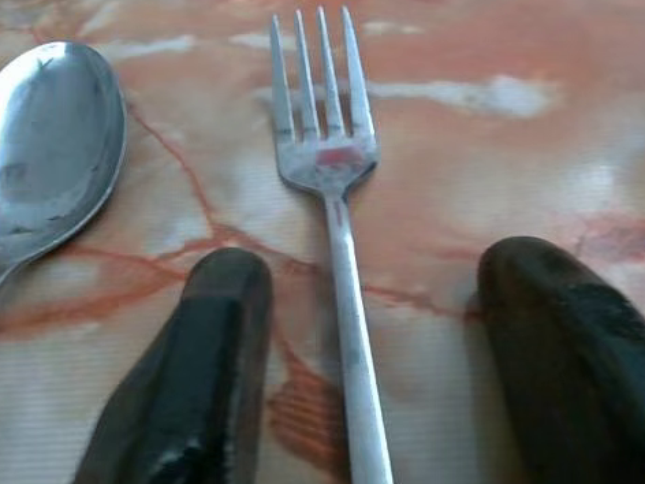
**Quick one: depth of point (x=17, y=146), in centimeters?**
Around 12.3 cm

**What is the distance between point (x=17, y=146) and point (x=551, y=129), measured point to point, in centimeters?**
Around 12.4 cm

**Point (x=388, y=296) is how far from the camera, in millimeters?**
Around 105 mm

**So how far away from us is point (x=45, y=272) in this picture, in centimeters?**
Around 11.4 cm

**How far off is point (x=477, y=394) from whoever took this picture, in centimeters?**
Around 9.1 cm

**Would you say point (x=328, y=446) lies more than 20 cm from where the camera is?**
No

